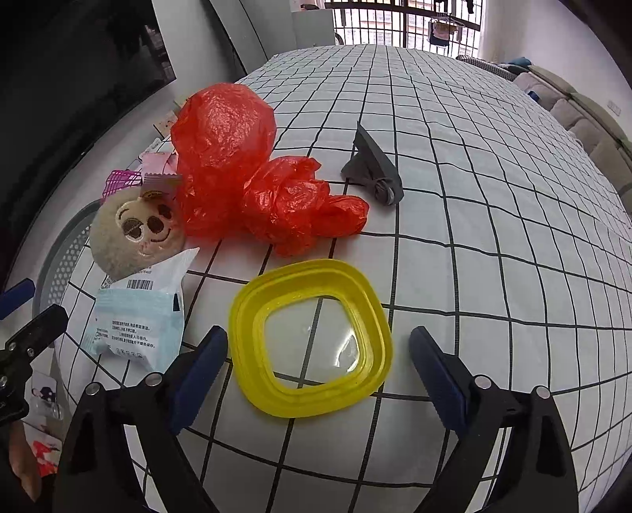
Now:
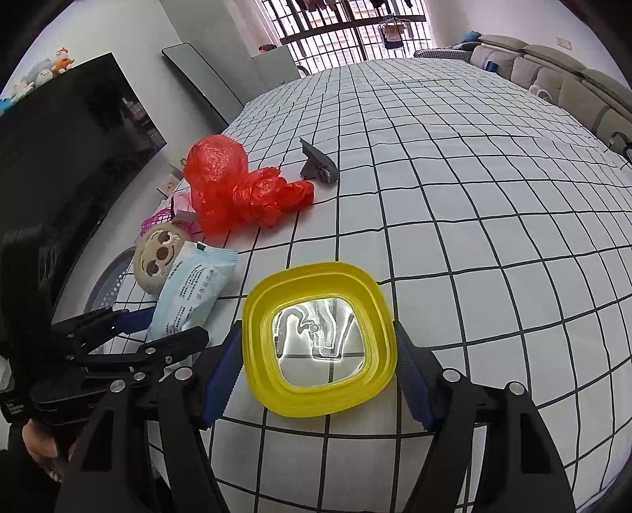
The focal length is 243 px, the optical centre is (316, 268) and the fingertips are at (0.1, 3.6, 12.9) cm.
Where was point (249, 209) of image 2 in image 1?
[266, 226]
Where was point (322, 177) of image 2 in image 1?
[380, 195]
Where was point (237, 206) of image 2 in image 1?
[248, 216]
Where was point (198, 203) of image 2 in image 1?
[184, 189]
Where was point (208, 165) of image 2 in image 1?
[211, 135]
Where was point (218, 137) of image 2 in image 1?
[238, 89]
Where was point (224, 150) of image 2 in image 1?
[244, 114]
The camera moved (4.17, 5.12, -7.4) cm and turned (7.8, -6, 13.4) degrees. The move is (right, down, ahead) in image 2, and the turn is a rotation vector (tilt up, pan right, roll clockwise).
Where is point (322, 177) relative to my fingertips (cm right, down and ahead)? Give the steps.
In image 1: (380, 195)
Lens distortion: small
With the camera's turn undone = (380, 195) rotated by (-7.8, 6, -13.4) degrees = (390, 212)
Shift in x = 390 - 322 = 68 px
Pixels from centre = 390 - 316 = 74 px
Depth = (focal length × move right - pixels from centre × move ahead) / shift = (243 × 4.17 - 74 × (-7.4)) / 68 = (1013.31 - (-547.6)) / 68 = 1560.91 / 68 = 23.0 cm
Right of the camera ≈ 0.6 cm
Down from the camera ≈ -9.0 cm
Offset = (right, down, depth) - fingertips = (0.6, -9.0, 23.0) - (0.1, 3.6, 12.9) = (0.5, -12.6, 10.1) cm
Would closing now pinch that exact spot? no
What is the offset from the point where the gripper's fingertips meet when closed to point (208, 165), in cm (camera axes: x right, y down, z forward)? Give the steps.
In image 1: (211, 135)
Lens distortion: too large to triangulate
Estimated depth ≈ 18.4 cm
Right of the camera ≈ -9.5 cm
Down from the camera ≈ -9.1 cm
Offset = (right, down, depth) - fingertips = (-9.5, -9.1, 18.4) - (0.1, 3.6, 12.9) = (-9.6, -12.7, 5.5) cm
Would closing now pinch that exact spot? no
